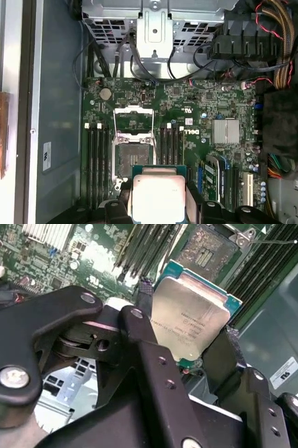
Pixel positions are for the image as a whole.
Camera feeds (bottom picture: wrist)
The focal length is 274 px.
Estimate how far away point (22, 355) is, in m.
0.066
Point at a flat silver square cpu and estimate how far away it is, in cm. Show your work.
Location: (188, 323)
Opposite edges: (152, 295), (217, 336)
Size in pixels = sqrt((217 - 152)^2 + (336 - 295)^2) = 77 px
Physical size: about 4.2 cm
Distance from the camera = focal length * physical size / size in pixels = 274 * 4.2 / 77 = 14.9 cm
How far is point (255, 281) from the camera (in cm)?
30.5
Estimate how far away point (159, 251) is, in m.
0.291
